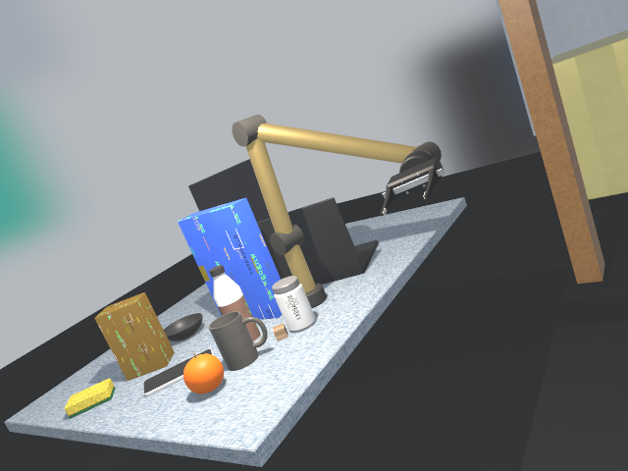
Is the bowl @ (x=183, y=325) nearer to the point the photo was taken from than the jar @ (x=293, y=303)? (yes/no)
no
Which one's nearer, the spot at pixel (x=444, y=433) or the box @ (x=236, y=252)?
the box @ (x=236, y=252)
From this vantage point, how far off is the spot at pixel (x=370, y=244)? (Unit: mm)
1394 millimetres
